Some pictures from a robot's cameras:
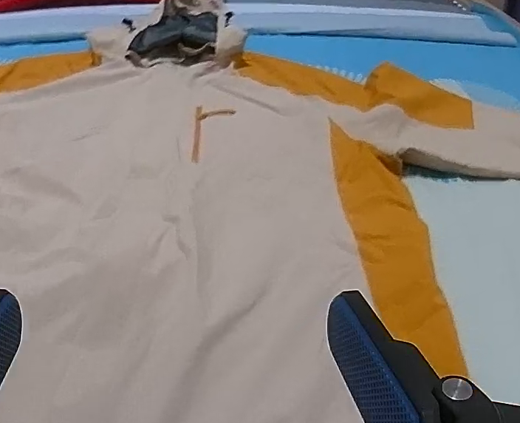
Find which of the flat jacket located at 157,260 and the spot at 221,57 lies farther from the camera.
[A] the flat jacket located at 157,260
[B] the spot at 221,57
[B]
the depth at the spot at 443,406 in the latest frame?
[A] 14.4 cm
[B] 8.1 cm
[B]
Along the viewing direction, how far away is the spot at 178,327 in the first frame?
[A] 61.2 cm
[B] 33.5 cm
[B]
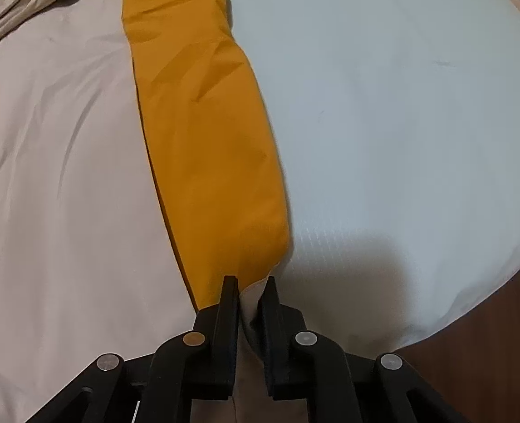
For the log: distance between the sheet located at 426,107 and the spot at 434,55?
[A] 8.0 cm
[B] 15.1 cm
[A]
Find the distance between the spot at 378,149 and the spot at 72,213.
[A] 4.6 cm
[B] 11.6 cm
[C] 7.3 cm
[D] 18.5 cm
[D]
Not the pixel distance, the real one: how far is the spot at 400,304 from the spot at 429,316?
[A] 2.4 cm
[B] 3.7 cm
[A]
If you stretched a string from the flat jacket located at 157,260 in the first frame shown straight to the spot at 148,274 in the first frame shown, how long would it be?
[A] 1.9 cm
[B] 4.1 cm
[A]
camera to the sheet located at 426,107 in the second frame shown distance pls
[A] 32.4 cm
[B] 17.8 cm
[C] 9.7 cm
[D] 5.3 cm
[B]
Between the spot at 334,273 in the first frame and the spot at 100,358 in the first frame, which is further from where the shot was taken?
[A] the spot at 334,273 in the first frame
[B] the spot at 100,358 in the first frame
[A]
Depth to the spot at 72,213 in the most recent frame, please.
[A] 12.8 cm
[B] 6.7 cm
[A]
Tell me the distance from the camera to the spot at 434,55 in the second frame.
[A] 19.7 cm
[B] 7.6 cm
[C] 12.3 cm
[A]
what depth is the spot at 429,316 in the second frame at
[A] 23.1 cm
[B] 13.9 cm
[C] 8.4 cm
[B]
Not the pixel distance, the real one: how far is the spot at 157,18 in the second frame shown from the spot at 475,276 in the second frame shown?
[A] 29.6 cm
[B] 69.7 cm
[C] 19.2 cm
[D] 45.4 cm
[A]
